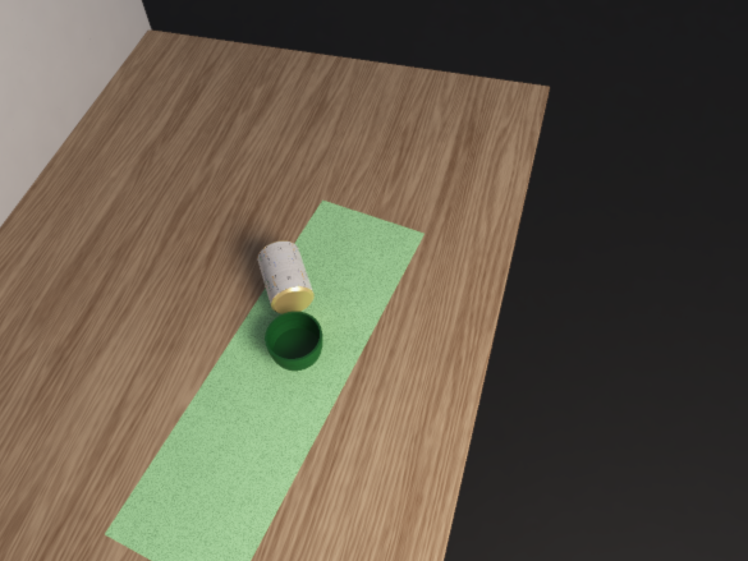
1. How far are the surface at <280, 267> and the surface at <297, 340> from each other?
Around 5 in.
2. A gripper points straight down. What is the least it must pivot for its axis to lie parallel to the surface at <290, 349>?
Around 90 degrees.
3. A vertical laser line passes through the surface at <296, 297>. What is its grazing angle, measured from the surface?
Around 1 degree.
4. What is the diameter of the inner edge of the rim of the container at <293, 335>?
Around 3 in.
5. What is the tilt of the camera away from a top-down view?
Around 35 degrees.
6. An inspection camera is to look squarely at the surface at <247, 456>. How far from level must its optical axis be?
Around 90 degrees.
